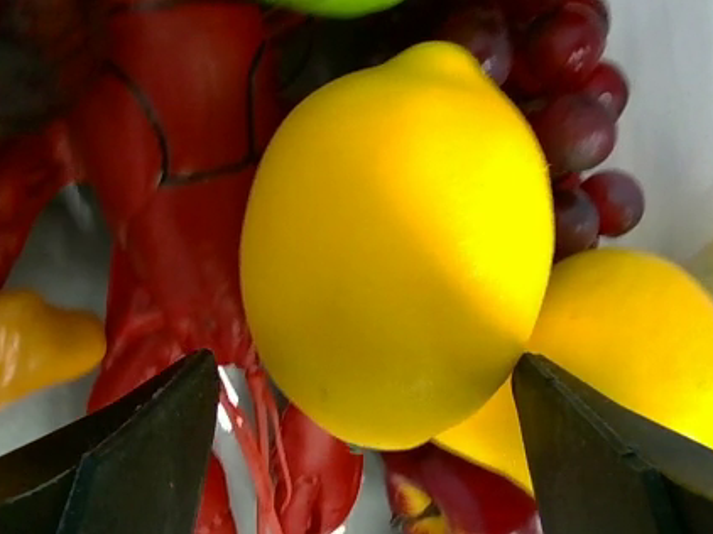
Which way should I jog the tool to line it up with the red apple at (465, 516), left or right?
right

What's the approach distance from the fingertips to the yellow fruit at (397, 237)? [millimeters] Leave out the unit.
5

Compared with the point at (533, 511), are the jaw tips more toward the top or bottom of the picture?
Top.

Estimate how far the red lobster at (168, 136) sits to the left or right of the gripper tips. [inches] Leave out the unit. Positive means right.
-1.7

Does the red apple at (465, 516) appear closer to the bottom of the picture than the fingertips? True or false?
True.

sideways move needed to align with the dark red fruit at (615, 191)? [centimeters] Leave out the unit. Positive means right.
+7.2

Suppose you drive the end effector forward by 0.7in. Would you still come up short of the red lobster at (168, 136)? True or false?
True.

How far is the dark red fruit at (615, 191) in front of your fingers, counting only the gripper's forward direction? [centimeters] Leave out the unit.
6.6

